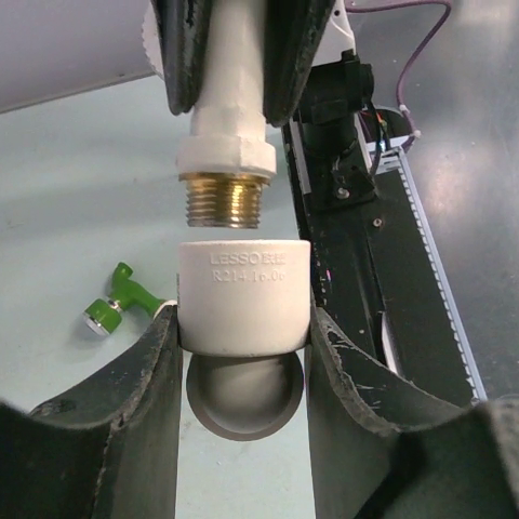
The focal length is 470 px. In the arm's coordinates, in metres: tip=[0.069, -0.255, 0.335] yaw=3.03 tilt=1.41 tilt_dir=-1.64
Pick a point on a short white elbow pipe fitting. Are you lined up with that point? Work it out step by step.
Short white elbow pipe fitting: pixel (243, 278)
Where the gripper would land, going straight down: (250, 315)
Offset right in the image ~ 0.007 m
Offset up in the image ~ -0.006 m (as if seen from straight overhead; perspective puts the point's pixel above the landing spot)
Image right, in the arm's axes = (cos(yaw), sin(yaw)) = (cos(3.03), sin(3.03)) = (-0.994, 0.111)
Image up, in the arm's axes = (-sin(yaw), cos(yaw)) = (-0.111, -0.994)
Move = offset right * image right + offset up * image up = 0.007 * (-0.994, 0.111) + (-0.006) * (-0.111, -0.994) = (-0.006, 0.007) m
New position = tip + move = (0.069, -0.255) + (-0.006, 0.007) = (0.063, -0.248) m
Length of the move = sqrt((-0.006)**2 + 0.007**2) = 0.009 m
Lined up (within 0.02 m)? 0.009 < 0.02, so yes
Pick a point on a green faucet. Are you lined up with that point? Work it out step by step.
Green faucet: pixel (129, 294)
Where the gripper would land, going straight down: (250, 315)
Offset right in the image ~ -0.210 m
Offset up in the image ~ 0.170 m
Image right, in the arm's axes = (cos(yaw), sin(yaw)) = (cos(3.03), sin(3.03)) = (-0.994, 0.111)
Image up, in the arm's axes = (-sin(yaw), cos(yaw)) = (-0.111, -0.994)
Move = offset right * image right + offset up * image up = -0.210 * (-0.994, 0.111) + 0.170 * (-0.111, -0.994) = (0.190, -0.192) m
New position = tip + move = (0.069, -0.255) + (0.190, -0.192) = (0.259, -0.447) m
Length of the move = sqrt(0.190**2 + (-0.192)**2) = 0.270 m
Lined up (within 0.02 m)? 0.270 >= 0.02, so no
